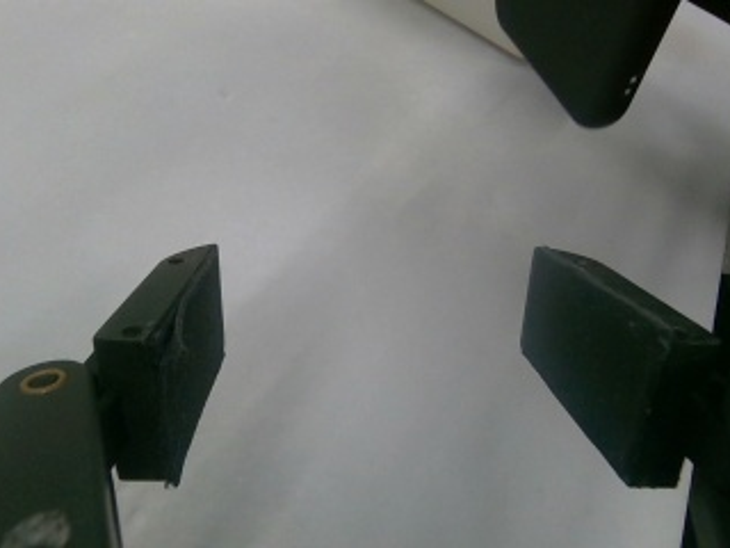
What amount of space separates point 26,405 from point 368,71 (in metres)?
0.247

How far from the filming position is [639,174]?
294 millimetres

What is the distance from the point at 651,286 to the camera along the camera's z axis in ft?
0.815

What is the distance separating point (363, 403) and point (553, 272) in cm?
9.0

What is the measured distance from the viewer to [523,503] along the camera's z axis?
6.74 inches

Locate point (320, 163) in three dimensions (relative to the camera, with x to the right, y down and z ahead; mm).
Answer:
(-20, -50, 222)

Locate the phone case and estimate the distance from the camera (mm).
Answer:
(589, 53), 157 mm

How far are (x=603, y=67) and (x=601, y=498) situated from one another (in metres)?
0.144

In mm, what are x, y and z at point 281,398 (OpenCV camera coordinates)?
(-28, 41, 162)

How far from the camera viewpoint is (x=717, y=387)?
0.075 meters

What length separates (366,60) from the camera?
27.3 cm

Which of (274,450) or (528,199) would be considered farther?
(528,199)

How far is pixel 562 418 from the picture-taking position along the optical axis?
19.3 centimetres

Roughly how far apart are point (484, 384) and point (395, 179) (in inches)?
3.94

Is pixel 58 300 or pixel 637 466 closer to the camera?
pixel 637 466

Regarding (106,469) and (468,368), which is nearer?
(106,469)

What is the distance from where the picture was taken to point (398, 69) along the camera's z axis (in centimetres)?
27.7

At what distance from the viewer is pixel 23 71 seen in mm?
198
